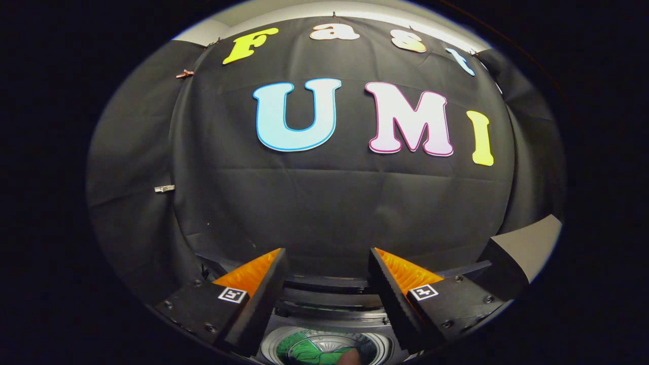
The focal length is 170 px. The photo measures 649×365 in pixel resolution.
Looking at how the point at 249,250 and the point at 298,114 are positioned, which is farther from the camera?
the point at 249,250

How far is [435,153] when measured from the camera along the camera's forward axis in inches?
19.70

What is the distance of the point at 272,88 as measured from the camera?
1.635ft

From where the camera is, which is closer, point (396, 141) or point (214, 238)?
point (396, 141)

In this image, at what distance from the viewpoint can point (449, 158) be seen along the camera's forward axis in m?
0.498

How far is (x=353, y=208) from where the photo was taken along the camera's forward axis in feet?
1.835

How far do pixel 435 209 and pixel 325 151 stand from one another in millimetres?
479

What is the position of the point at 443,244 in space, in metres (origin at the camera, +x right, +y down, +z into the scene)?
(0.506, 0.273, 0.557)

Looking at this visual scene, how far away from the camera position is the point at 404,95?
472 mm

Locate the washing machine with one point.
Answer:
(324,309)

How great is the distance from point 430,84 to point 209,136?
97.1cm

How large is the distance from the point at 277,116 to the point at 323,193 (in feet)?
1.162

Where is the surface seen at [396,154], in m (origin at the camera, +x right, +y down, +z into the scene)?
(0.231, -0.136, 0.517)

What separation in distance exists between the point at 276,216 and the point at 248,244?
225 mm

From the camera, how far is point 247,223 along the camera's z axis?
0.604 m

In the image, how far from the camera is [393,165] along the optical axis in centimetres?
52.4

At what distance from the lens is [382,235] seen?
0.569 m

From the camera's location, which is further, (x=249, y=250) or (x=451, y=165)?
(x=249, y=250)
